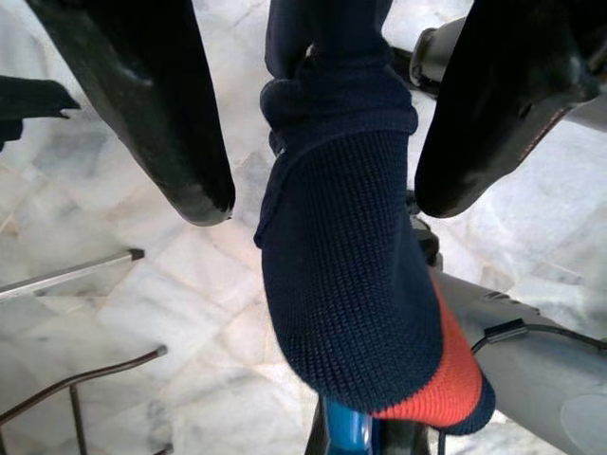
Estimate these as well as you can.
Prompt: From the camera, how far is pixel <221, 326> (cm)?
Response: 100.0

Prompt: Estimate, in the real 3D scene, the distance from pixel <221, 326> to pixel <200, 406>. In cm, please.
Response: 29.9

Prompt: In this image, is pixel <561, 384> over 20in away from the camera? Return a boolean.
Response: False

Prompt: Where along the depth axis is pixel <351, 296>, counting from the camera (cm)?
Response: 6.9

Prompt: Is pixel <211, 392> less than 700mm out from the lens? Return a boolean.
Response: False

